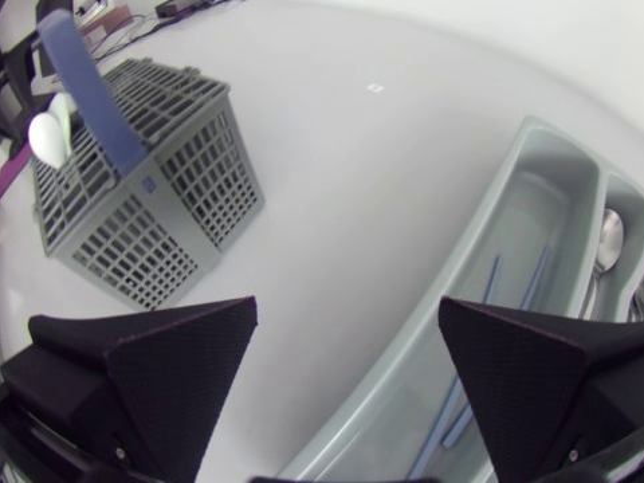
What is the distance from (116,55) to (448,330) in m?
1.099

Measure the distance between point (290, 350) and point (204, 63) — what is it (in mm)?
506

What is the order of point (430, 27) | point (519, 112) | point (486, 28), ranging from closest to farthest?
point (519, 112), point (486, 28), point (430, 27)

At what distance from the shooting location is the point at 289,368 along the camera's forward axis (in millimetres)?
193

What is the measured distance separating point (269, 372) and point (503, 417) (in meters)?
0.162

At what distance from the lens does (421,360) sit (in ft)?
0.597

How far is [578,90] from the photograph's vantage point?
0.326m

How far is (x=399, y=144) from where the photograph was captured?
285 mm

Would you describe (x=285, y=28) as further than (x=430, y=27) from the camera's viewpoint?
Yes

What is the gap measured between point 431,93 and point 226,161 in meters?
0.269

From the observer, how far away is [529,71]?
0.352 metres

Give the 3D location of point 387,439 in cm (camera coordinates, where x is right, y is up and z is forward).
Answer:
(3.7, -12.5, 15.9)

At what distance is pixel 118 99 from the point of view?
0.182 meters

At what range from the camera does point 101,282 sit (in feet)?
0.507

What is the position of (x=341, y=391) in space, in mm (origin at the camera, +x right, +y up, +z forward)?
(11, -97, 181)

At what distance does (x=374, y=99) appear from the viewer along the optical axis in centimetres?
32.8

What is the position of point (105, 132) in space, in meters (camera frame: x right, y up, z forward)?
(-0.105, 0.049, 0.111)

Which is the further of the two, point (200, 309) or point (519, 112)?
point (519, 112)

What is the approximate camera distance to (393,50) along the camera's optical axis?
0.397 meters

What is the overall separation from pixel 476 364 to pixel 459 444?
119mm

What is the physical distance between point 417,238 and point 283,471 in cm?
18.9

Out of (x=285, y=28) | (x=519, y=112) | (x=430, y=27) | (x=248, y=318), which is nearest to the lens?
(x=248, y=318)

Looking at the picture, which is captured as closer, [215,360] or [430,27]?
[215,360]
